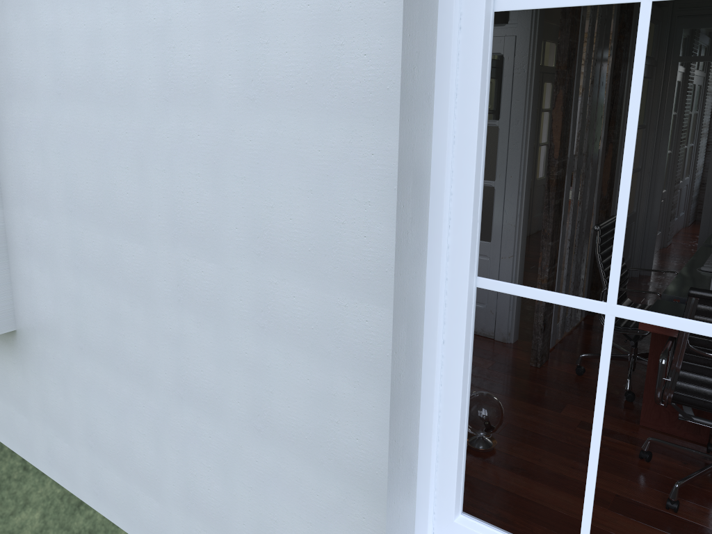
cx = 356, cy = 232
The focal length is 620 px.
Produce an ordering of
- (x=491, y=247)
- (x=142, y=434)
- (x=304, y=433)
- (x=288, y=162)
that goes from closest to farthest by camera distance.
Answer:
1. (x=288, y=162)
2. (x=304, y=433)
3. (x=142, y=434)
4. (x=491, y=247)

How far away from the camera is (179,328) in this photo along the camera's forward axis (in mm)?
2100

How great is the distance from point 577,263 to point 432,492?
361cm

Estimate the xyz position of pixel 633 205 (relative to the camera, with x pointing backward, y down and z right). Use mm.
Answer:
(-6012, -265, 2706)

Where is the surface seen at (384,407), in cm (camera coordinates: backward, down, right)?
(-162, 46, 7)

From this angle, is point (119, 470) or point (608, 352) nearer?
point (608, 352)

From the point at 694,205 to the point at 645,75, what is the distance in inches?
167

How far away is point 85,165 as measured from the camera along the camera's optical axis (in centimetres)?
228

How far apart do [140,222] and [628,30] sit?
13.5 feet

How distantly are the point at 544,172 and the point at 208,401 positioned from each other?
704 cm

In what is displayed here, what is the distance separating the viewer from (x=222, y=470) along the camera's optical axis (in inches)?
82.4

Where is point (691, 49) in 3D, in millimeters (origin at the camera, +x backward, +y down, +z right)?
(-5845, -1736, 3185)

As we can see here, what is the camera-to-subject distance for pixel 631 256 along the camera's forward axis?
6.23 m

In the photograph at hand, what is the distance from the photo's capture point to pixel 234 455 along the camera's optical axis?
204cm

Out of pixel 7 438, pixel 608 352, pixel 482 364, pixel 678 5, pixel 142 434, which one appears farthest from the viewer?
pixel 678 5

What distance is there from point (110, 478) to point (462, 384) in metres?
1.90

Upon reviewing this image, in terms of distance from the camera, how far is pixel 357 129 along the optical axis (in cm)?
152

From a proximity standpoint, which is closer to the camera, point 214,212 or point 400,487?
point 400,487

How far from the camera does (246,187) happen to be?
5.87 feet

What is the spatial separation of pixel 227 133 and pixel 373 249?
0.59m

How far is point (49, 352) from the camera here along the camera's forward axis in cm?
271

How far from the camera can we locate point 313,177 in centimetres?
163

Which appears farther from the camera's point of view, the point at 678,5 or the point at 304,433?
the point at 678,5
